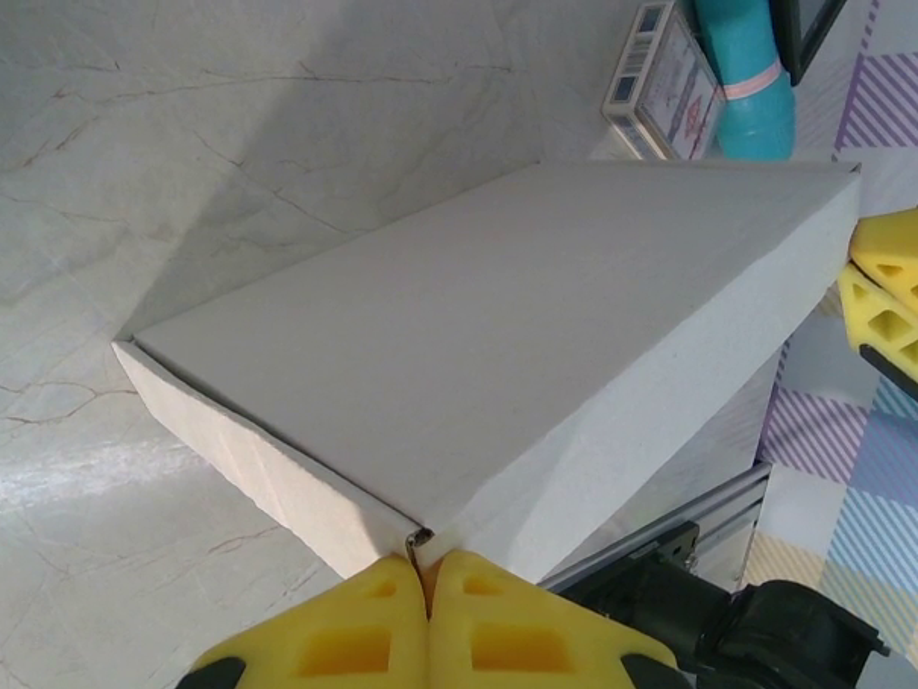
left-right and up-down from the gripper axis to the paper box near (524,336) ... 21 mm to the right and 22 mm up
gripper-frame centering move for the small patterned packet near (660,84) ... 119 mm to the right and 69 mm up
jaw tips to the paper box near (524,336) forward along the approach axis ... 50 mm
